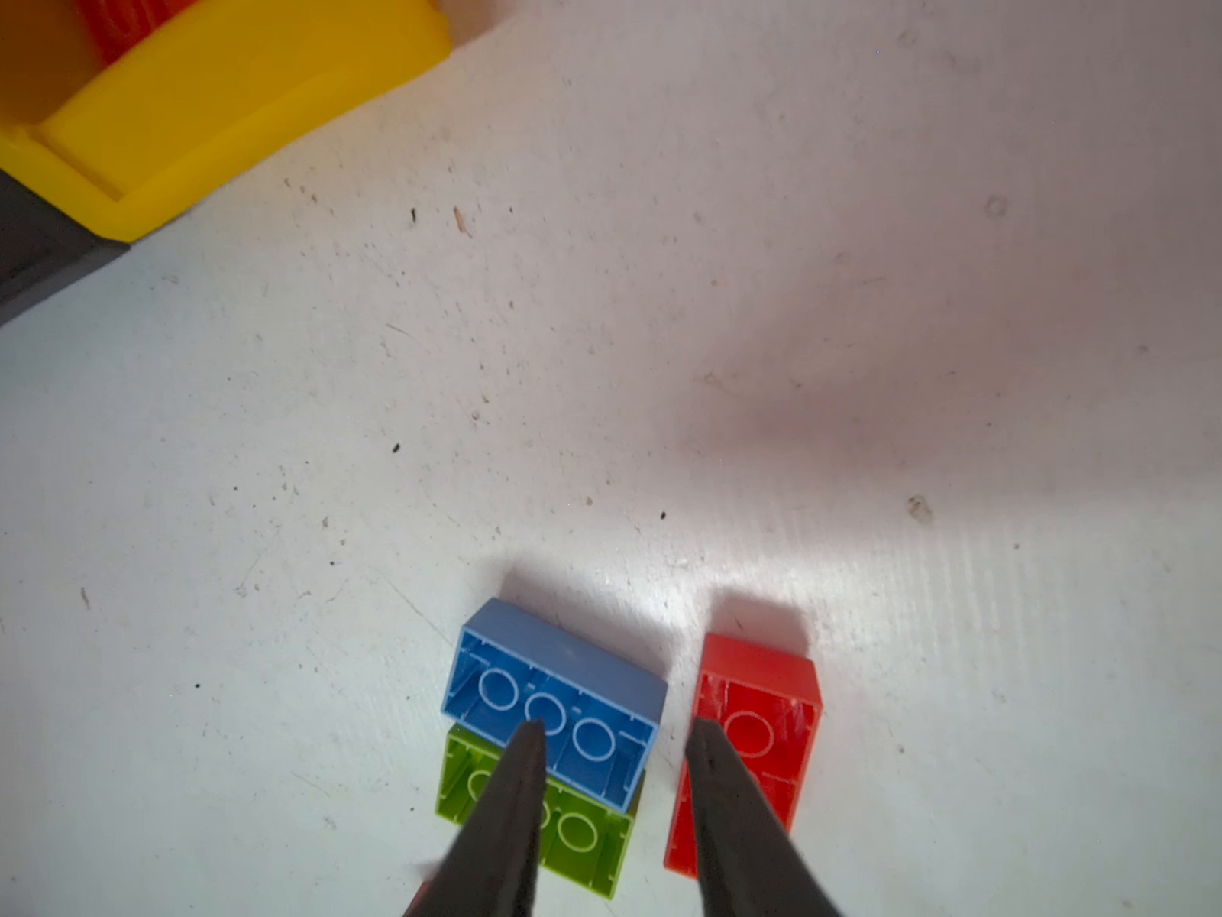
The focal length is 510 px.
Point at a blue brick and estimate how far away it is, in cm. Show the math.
Location: (525, 670)
Opposite edges: (456, 654), (650, 750)
Span in pixels = √((650 - 456)² + (750 - 654)²) = 216 px
Physical span ≈ 6.4 cm
Distance from the camera = focal length × physical span / span in pixels = 510 × 6.4 / 216 = 15.1 cm
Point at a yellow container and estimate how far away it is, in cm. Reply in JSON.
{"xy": [123, 138], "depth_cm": 13.2}
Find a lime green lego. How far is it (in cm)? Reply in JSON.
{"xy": [586, 832], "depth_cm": 16.3}
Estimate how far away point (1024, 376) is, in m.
0.125
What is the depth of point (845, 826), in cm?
15.9
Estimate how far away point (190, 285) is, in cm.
18.6
